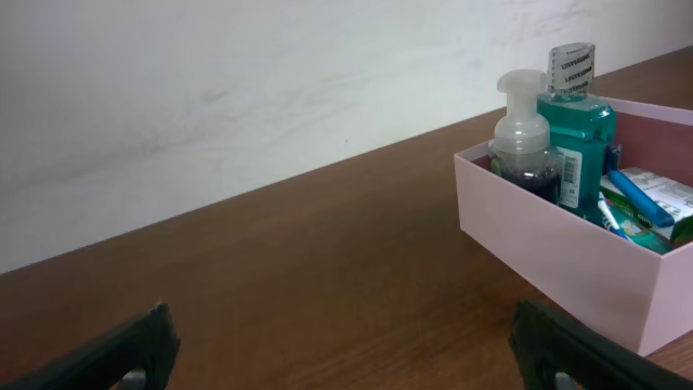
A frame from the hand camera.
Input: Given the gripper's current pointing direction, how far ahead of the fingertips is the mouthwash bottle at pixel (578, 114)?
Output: 208 millimeters
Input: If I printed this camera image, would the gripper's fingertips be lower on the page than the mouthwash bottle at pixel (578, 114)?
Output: yes
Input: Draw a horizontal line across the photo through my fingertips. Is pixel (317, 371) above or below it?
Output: below
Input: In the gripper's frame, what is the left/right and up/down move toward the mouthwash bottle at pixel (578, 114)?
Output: right by 184 millimeters; up by 8 millimeters
